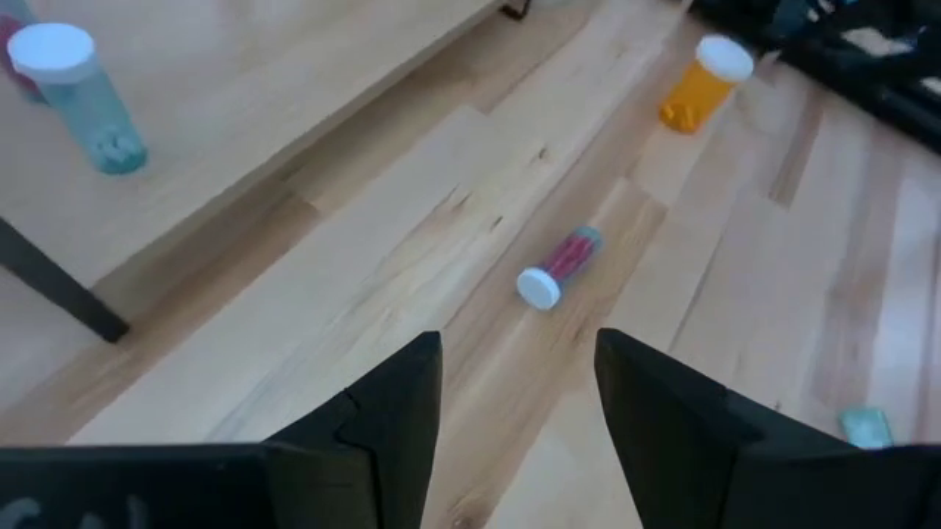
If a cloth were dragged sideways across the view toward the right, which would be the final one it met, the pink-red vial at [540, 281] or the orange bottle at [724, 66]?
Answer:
the orange bottle
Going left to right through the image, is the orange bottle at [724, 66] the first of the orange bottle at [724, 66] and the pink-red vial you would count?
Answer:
no
